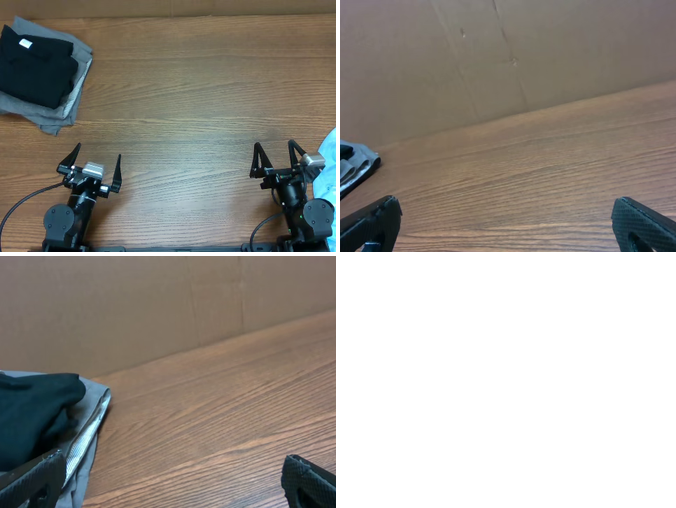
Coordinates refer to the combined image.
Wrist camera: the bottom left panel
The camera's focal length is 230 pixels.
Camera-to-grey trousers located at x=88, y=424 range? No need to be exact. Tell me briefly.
I'd estimate 0.37m.
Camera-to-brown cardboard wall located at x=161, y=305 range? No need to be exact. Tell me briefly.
I'd estimate 0.58m.
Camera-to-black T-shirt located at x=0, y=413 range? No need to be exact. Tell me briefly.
I'd estimate 0.29m.
